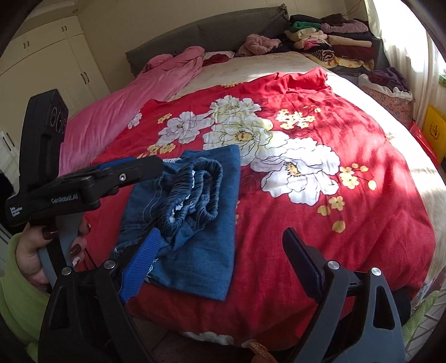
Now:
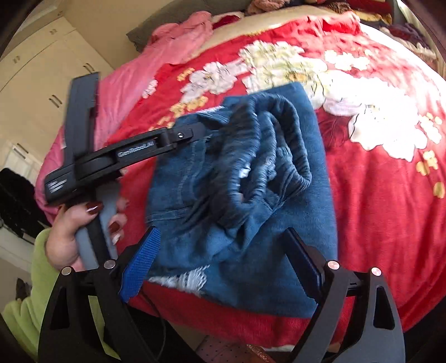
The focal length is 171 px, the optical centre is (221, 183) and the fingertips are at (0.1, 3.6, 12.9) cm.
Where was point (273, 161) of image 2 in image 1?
[194, 203]
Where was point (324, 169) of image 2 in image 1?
[231, 208]
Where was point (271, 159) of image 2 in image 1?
[194, 201]
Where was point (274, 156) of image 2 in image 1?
[196, 200]
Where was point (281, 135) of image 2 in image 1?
[208, 186]
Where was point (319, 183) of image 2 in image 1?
[225, 217]
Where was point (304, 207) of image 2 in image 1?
[213, 230]
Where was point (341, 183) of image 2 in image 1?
[245, 218]
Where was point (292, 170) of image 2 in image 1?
[202, 209]
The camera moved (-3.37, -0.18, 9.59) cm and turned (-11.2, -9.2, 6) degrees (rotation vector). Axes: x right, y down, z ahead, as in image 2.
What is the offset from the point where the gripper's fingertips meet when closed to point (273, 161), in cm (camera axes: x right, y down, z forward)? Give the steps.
Same point in image 1: (194, 203)
Lens distortion: small
Corrected for the turn = (194, 203) rotated by (11.2, 9.2, -6) degrees = (222, 171)
Shift in x = 222 - 273 = -51 px
Pixels from centre = 222 - 221 = 1 px
Depth = (focal length × move right - pixels from centre × move ahead) / shift = (171 × (-3.37) - 1 × 9.59) / (-51) = (-576.27 - 9.59) / (-51) = -585.86 / (-51) = 11.5 cm
Right of the camera = (x - centre x) × depth / focal length = (273 - 221) × 11.5 / 171 = 3.5 cm
Down from the camera = (y - centre y) × depth / focal length = (161 - 183) × 11.5 / 171 = -1.5 cm
Offset = (right, down, depth) - fingertips = (3.5, -1.5, 11.5) - (0.1, 3.6, 12.9) = (3.4, -5.1, -1.4) cm
Between the fingers? no
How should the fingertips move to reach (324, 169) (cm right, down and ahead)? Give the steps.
Same point in image 1: (231, 208)
Lens distortion: too large to triangulate
Depth by eye ≈ 12.2 cm
Right of the camera ≈ 8.5 cm
Down from the camera ≈ -1.2 cm
Offset = (right, down, depth) - fingertips = (8.5, -1.2, 12.2) - (0.1, 3.6, 12.9) = (8.4, -4.8, -0.7) cm
Between the fingers? no
